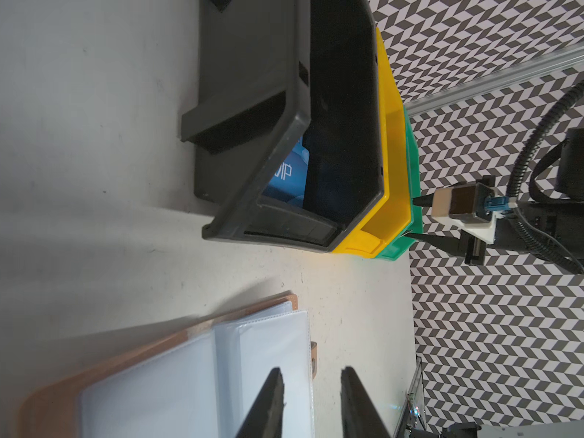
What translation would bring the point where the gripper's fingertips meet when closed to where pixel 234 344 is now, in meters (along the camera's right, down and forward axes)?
(-0.037, 0.014, 0.050)

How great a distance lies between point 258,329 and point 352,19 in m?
0.235

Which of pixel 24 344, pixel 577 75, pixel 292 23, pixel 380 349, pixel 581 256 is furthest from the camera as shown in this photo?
pixel 577 75

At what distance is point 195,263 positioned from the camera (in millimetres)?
136

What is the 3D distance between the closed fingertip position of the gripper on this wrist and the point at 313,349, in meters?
0.150

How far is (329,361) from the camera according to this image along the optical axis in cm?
25.8

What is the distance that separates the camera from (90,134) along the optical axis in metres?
0.103

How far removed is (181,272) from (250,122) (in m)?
0.079

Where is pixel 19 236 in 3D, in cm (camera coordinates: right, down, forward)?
(-9.0, 0.6, 8.4)

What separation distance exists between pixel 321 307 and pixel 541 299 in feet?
2.320

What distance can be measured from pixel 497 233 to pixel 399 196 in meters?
0.117

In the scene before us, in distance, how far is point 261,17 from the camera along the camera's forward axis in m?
0.124

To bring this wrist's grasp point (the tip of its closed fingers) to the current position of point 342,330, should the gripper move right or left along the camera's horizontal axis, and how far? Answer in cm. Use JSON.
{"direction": "right", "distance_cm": 6.0}

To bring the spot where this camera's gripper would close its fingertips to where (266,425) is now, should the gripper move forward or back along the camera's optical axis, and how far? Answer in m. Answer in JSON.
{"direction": "back", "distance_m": 0.032}

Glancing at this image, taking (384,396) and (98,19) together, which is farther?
(384,396)

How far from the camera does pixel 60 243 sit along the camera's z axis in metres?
0.092

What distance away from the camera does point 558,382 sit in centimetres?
56.4

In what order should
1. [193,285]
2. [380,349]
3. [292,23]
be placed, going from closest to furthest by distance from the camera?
[292,23]
[193,285]
[380,349]

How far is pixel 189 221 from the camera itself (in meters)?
0.136

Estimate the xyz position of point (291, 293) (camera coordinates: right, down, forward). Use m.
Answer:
(0.001, 0.061, 0.211)

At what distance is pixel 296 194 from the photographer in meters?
0.202

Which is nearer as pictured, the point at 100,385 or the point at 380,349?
the point at 100,385

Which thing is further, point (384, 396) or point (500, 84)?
point (500, 84)

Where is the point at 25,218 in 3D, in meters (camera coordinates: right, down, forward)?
(-0.090, 0.000, 0.085)

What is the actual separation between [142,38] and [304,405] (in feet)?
0.847

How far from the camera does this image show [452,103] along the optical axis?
73.6 cm

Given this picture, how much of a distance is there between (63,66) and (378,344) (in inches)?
18.54
